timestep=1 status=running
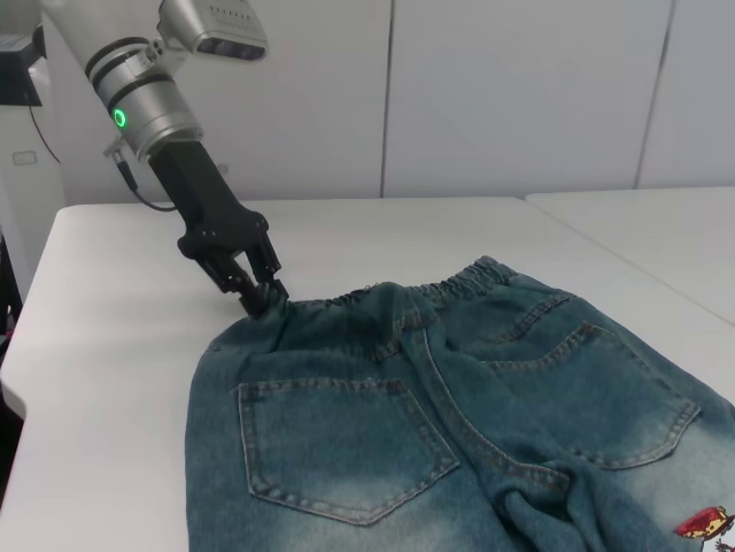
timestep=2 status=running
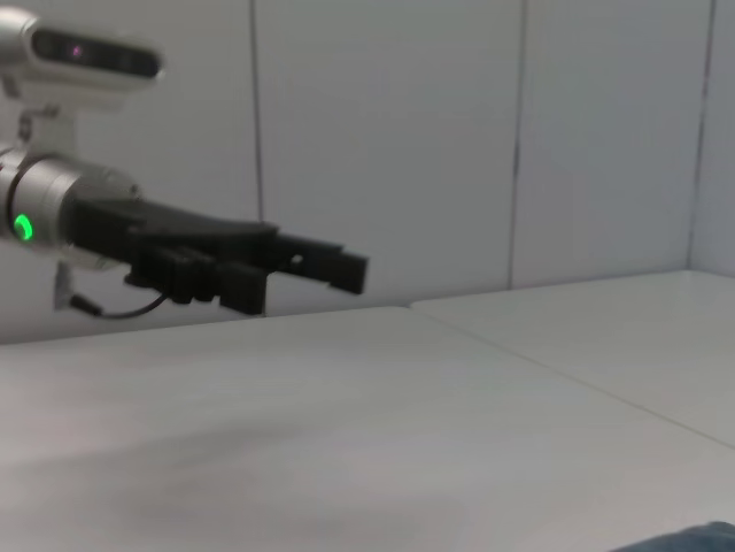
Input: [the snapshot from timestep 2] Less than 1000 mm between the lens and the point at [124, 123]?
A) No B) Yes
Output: B
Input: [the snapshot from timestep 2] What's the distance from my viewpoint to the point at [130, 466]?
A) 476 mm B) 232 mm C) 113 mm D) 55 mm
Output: A
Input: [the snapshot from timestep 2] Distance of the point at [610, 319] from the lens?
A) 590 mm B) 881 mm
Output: B
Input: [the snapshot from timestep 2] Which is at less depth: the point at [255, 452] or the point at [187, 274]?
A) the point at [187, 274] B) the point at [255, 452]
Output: A
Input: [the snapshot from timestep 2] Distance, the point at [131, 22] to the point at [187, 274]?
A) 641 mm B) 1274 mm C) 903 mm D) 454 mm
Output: D
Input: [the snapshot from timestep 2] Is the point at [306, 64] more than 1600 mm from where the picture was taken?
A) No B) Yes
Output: A
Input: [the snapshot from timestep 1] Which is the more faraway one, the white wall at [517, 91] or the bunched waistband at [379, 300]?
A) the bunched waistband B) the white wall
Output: B
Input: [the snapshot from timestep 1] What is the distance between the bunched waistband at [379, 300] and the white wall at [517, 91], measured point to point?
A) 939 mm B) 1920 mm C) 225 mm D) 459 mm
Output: D
